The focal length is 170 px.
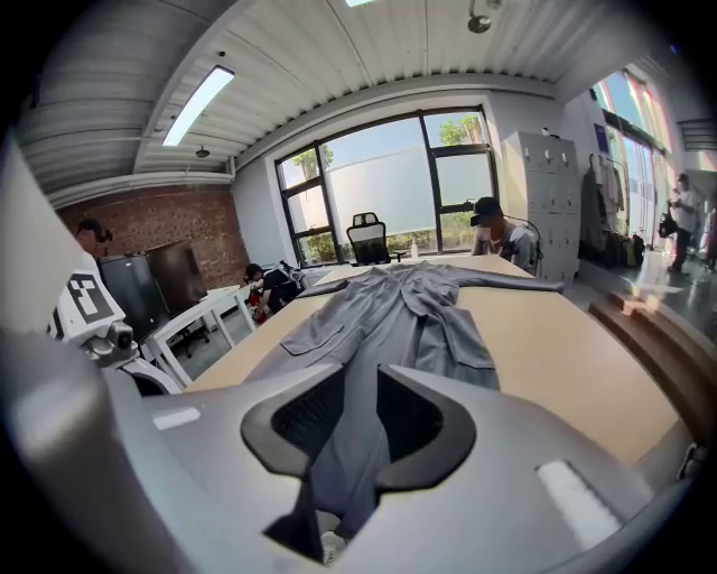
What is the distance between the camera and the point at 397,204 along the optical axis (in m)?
2.334

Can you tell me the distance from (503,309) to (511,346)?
0.142 metres

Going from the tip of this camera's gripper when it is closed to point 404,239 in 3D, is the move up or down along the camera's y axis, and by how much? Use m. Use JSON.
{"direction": "up", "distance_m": 0.722}

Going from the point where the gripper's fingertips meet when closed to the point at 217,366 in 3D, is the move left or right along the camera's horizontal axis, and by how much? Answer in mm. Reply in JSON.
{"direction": "left", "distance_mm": 394}

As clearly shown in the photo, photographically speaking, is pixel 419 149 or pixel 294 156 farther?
pixel 294 156

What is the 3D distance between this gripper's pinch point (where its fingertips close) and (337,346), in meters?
0.280

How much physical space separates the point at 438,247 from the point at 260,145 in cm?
329.7

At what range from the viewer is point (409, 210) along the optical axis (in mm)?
2315

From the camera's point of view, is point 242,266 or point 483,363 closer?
point 483,363

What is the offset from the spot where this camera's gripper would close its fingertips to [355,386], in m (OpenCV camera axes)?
(-0.007, 0.124, 0.155)

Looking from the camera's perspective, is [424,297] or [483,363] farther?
[424,297]

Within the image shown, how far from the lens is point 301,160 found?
7.939ft

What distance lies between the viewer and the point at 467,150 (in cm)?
171.5

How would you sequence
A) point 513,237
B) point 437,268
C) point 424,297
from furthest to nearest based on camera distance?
point 513,237 > point 437,268 > point 424,297

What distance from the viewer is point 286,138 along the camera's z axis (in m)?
1.990

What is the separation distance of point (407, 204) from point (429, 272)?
1.989m

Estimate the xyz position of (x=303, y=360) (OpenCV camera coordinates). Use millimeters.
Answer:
(-124, 159, 315)

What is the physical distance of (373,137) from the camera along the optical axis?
2027 mm

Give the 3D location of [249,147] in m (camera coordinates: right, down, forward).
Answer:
(-1.971, -2.327, 2.092)

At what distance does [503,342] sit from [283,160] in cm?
360.2

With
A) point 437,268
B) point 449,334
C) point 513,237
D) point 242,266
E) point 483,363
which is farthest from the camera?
point 242,266

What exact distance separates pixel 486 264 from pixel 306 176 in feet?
9.669

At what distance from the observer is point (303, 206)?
8.917ft

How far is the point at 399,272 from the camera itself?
69.9 cm

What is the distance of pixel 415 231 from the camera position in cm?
241.9

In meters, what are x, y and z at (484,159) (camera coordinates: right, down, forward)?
(1.657, -1.693, 1.712)

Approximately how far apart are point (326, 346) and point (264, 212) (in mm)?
3112
